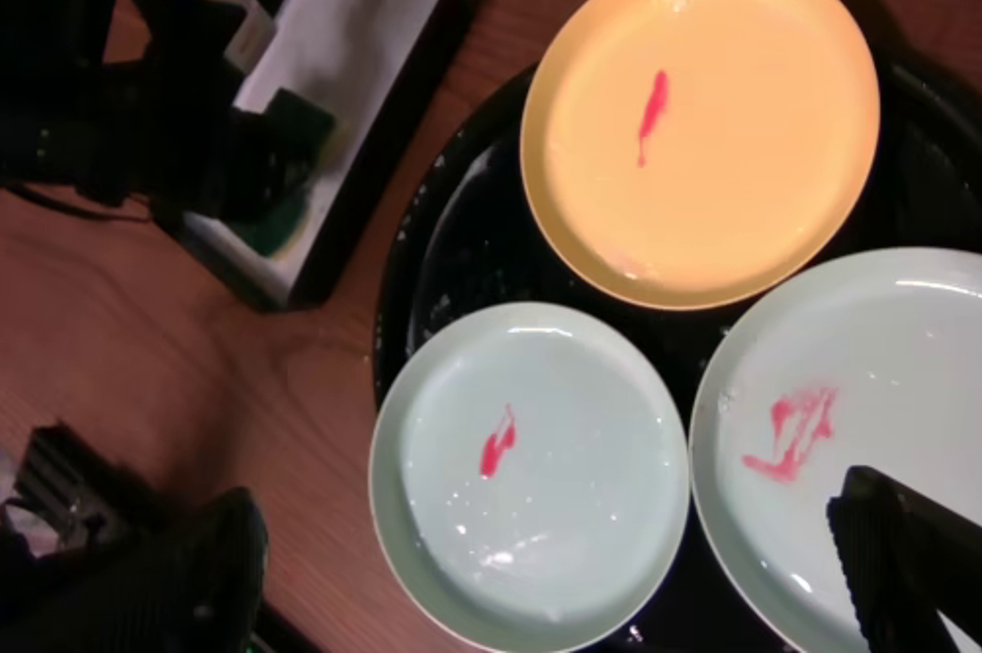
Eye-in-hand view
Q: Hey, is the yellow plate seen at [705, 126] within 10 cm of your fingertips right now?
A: no
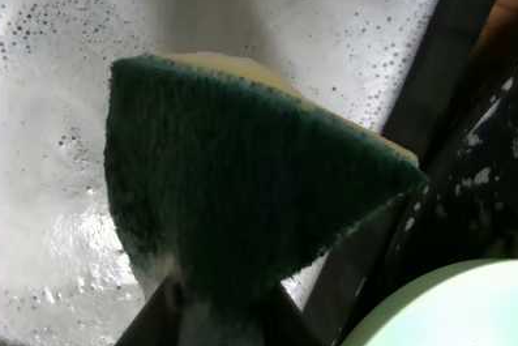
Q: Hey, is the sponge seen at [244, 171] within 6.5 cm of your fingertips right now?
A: yes
